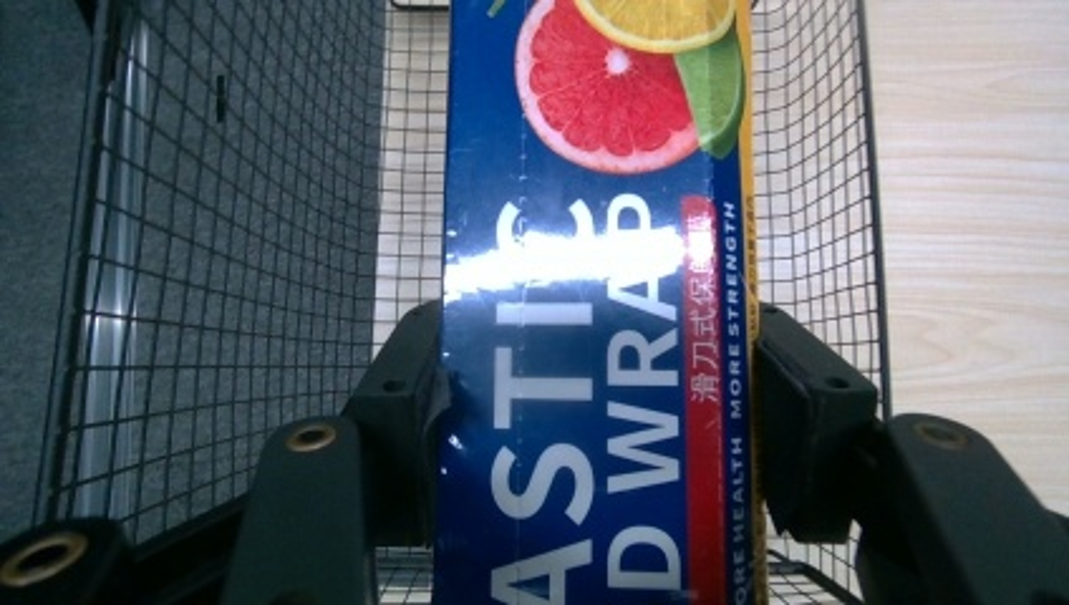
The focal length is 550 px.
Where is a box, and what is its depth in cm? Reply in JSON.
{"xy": [596, 455], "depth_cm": 7.9}
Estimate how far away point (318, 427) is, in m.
0.072
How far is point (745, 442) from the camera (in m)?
0.079
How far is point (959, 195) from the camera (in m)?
0.361
